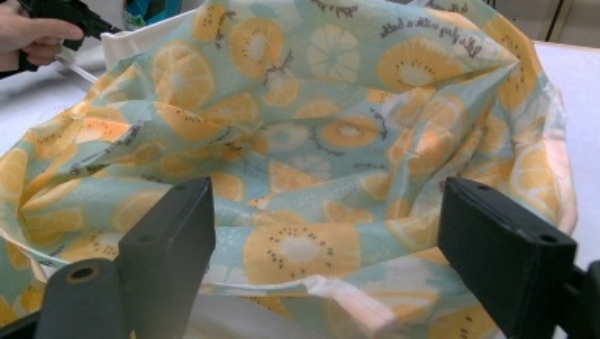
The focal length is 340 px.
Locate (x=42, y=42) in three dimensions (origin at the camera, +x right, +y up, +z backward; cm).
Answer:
(-32.2, 15.8, -42.1)

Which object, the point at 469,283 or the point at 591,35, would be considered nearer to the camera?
the point at 469,283

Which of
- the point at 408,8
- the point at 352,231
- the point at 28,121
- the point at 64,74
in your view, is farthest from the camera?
the point at 64,74

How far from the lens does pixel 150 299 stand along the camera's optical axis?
67mm

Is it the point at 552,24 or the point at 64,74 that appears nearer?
the point at 64,74

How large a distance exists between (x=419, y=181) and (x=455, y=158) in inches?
0.86

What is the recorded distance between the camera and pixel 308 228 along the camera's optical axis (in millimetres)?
141

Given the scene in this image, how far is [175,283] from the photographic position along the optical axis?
7.0 centimetres

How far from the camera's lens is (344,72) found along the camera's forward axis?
0.228 m

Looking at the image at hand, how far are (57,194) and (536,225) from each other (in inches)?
7.70

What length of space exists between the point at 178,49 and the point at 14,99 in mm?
358

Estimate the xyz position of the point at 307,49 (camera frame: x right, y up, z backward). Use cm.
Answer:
(0.5, 8.1, -23.0)

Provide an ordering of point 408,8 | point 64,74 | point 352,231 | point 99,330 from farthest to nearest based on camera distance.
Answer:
point 64,74 → point 408,8 → point 352,231 → point 99,330

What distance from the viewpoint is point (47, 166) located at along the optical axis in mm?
186

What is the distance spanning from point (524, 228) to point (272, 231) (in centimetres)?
9.5

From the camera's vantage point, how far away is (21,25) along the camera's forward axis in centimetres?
38.9

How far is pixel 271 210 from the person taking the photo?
0.655 feet

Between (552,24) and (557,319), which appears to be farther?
(552,24)

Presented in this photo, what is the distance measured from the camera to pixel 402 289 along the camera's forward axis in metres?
0.104

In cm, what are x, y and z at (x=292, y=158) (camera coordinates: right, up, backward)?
(-0.5, 0.8, -25.9)

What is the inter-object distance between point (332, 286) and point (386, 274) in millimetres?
22

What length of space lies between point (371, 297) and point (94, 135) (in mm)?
183

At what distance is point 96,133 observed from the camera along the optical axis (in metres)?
0.201
